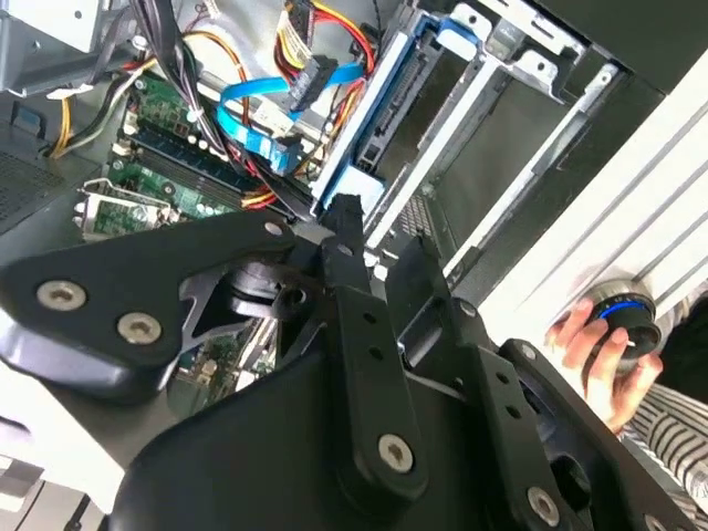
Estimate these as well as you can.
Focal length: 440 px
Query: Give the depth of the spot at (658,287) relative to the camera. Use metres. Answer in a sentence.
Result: The spot at (658,287) is at a depth of 0.434 metres.
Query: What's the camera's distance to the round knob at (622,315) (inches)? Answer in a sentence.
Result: Along the camera's viewing axis, the round knob at (622,315) is 16.0 inches out.
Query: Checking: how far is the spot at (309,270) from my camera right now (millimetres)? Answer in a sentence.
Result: The distance from the camera to the spot at (309,270) is 113 millimetres.
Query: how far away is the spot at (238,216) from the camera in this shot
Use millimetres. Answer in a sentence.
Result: Along the camera's viewing axis, the spot at (238,216) is 107 millimetres out.
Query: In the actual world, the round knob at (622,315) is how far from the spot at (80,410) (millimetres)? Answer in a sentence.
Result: Between the round knob at (622,315) and the spot at (80,410), the distance is 454 millimetres.
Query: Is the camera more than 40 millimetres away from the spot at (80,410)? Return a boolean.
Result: True
